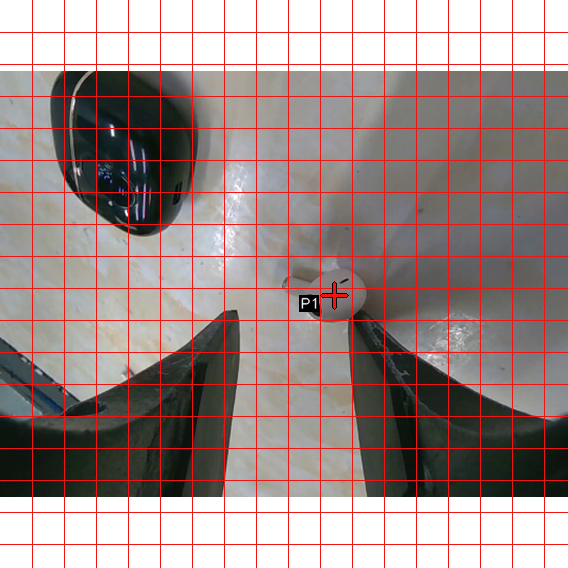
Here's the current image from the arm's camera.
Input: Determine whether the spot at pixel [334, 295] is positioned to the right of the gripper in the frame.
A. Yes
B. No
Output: A. Yes
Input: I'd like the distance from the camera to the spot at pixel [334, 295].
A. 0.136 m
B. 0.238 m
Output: A. 0.136 m
